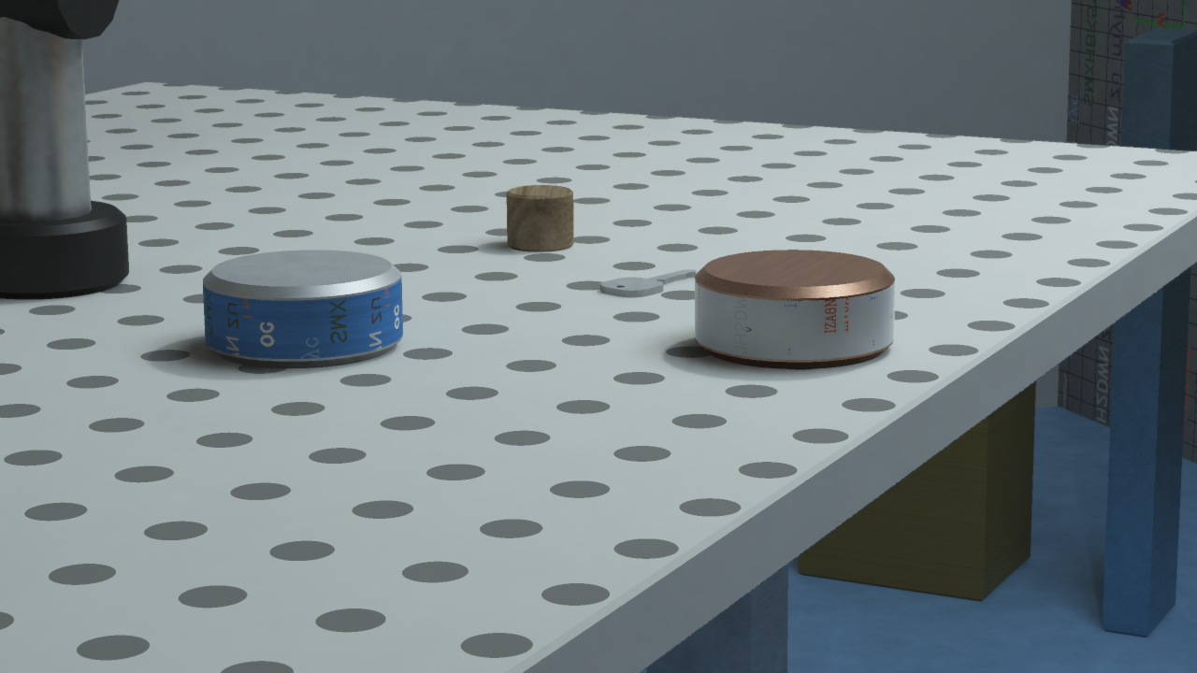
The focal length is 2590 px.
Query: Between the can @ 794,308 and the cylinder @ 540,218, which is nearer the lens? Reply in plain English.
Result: The can sits closer.
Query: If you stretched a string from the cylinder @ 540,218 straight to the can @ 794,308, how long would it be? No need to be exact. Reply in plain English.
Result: I'd say 0.3m.
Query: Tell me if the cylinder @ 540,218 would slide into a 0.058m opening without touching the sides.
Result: yes
